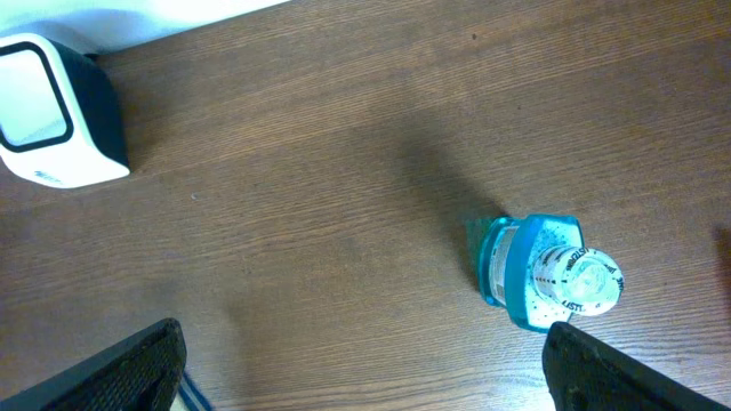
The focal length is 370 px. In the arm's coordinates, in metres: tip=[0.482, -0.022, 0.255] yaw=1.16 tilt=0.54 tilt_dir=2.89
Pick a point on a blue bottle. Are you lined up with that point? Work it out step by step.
Blue bottle: pixel (549, 279)
Spot straight below the gripper: (390, 271)
Gap right in the image ~ 0.084 m
Gap up in the image ~ 0.007 m (measured in the arm's xy plane; from this camera angle, the point appears below the landing spot)
Image right, in the arm's axes = (cos(yaw), sin(yaw)) = (cos(1.16), sin(1.16)) = (0.399, 0.917)
Image up, in the arm's axes = (-sin(yaw), cos(yaw)) = (-0.917, 0.399)
Move = gap right * image right + gap up * image up = 0.084 * (0.399, 0.917) + 0.007 * (-0.917, 0.399) = (0.027, 0.080) m
New position = tip + move = (0.482, -0.022) + (0.027, 0.080) = (0.509, 0.058) m
Distance to move = sqrt(0.027**2 + 0.080**2) = 0.084 m
Lined up (within 0.02 m)? 0.084 >= 0.02, so no
